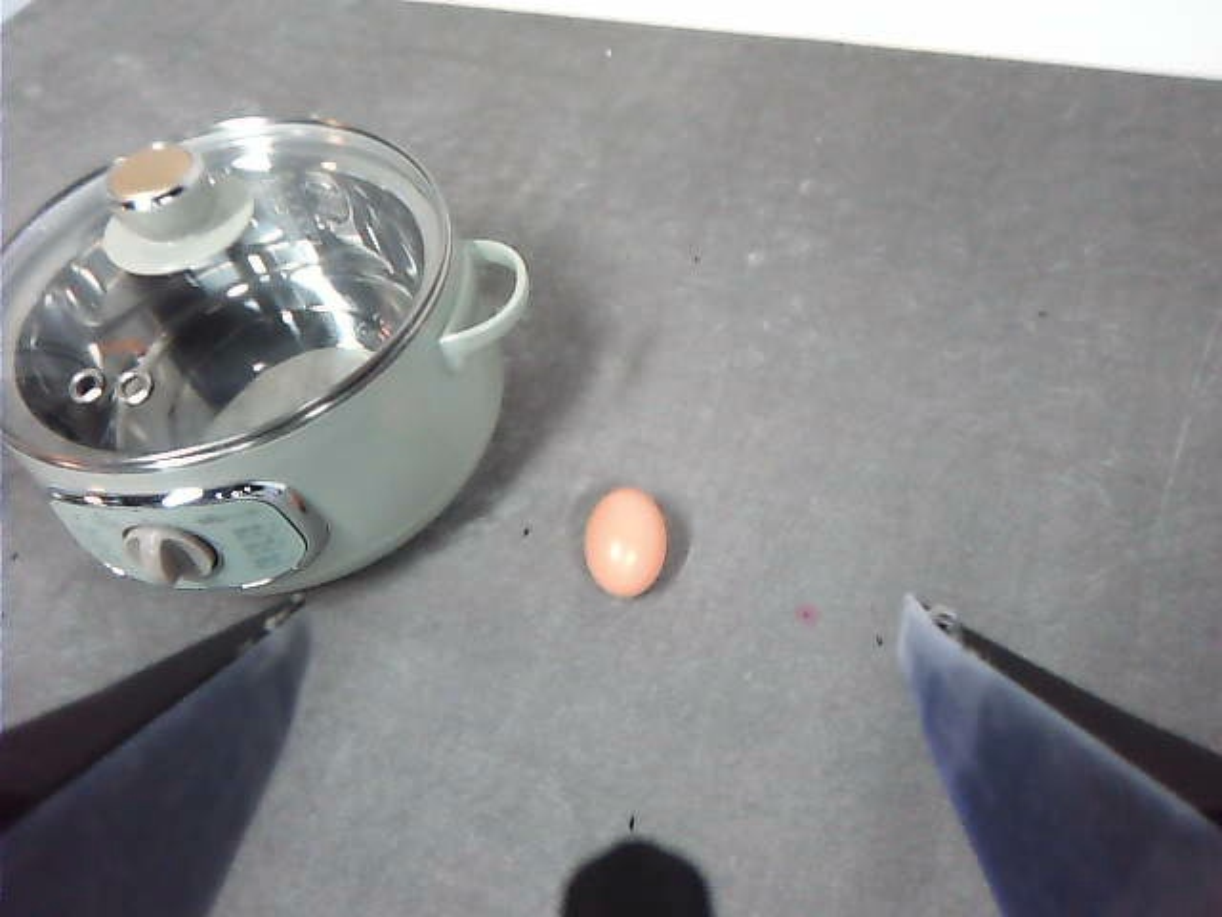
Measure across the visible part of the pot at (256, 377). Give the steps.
Actual span ≈ 24.7 cm
Opposite edges: (259, 591), (269, 121)
Apparent span = √((269 − 259)² + (591 − 121)²) = 470 px
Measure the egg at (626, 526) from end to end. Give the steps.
Actual span ≈ 5.7 cm
Opposite edges: (626, 488), (626, 597)
Apparent span = 597 − 488 = 109 px
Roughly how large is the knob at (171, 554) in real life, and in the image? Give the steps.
Actual span ≈ 4.0 cm
Opposite edges: (128, 554), (216, 554)
Apparent span = 216 − 128 = 88 px
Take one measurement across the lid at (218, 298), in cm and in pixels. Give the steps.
Actual span ≈ 14.2 cm
Opposite edges: (171, 143), (261, 439)
Apparent span = √((261 − 171)² + (439 − 143)²) = 309 px
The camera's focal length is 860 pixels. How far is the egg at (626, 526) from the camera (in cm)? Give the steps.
Depth = focal length × actual span / apparent span = 860 × 5.7 / 109 = 45.0 cm
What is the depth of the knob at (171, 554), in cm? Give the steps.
Depth = focal length × actual span / apparent span = 860 × 4.0 / 88 = 39.1 cm
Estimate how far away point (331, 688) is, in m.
0.438
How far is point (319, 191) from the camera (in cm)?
47.5
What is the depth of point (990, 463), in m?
0.477
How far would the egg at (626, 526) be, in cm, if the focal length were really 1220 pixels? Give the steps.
Depth = focal length × actual span / apparent span = 1220 × 5.7 / 109 = 63.8 cm
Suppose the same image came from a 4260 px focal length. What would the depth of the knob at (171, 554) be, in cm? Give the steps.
Depth = focal length × actual span / apparent span = 4260 × 4.0 / 88 = 193.6 cm
